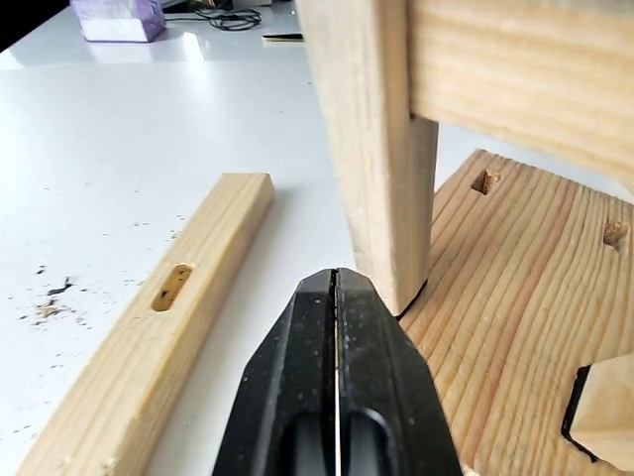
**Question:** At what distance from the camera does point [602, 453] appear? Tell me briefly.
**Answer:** It's roughly 0.106 meters from the lens.

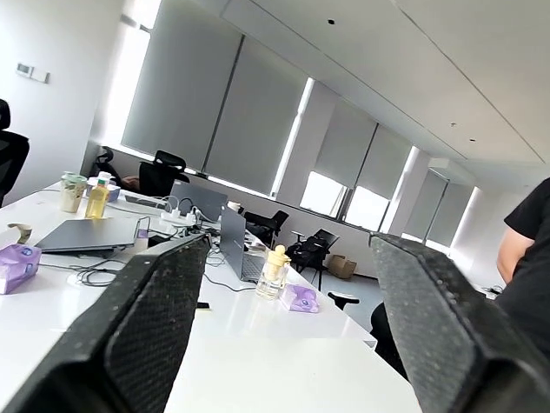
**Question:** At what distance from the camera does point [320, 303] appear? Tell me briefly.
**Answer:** It's roughly 1.022 meters from the lens.

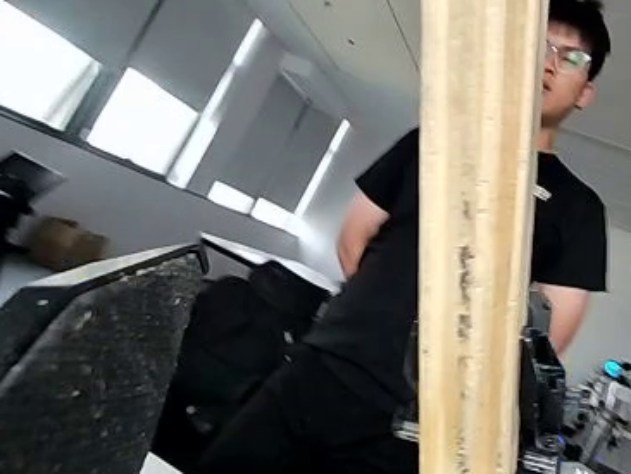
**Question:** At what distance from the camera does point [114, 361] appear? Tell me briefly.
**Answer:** It's roughly 0.079 meters from the lens.

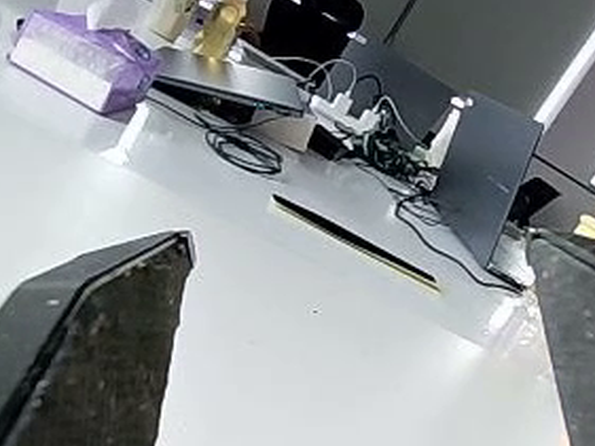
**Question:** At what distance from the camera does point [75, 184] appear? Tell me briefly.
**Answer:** It's roughly 0.446 meters from the lens.

